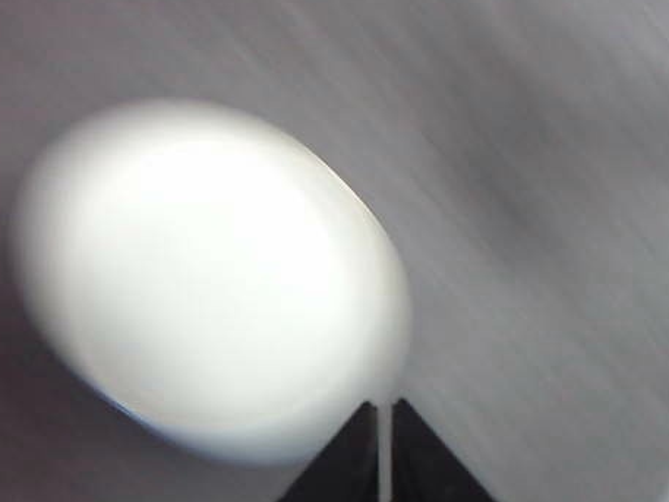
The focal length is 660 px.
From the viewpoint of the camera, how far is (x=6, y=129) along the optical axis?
45.1 cm

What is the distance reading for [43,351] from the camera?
1.255 ft

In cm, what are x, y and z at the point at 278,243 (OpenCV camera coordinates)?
(-3.7, -0.5, 44.7)

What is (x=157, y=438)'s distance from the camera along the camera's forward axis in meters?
0.372

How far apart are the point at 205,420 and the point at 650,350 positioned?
321mm

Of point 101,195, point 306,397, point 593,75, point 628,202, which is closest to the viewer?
point 306,397

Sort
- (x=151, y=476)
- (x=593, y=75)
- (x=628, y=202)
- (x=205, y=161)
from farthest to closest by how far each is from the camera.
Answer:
(x=593, y=75)
(x=628, y=202)
(x=205, y=161)
(x=151, y=476)

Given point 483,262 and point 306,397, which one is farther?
point 483,262

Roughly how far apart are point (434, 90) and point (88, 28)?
0.874 ft

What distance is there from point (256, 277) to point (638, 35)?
19.11 inches

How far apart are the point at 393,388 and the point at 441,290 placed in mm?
82

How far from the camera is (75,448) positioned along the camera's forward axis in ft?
1.186

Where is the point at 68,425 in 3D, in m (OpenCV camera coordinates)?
(-0.141, 0.093, 0.366)

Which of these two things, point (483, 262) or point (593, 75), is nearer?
point (483, 262)

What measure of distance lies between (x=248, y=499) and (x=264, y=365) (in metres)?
0.077

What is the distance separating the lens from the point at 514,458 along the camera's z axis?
41.3 cm

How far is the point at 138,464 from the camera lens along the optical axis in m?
0.364

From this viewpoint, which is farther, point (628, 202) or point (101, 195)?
point (628, 202)

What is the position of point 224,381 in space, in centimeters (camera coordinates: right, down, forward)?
(-6.4, 7.6, 39.3)

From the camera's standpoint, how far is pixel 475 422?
1.374ft

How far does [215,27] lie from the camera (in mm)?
529

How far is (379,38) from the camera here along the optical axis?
0.564 meters

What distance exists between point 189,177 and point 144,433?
0.173m
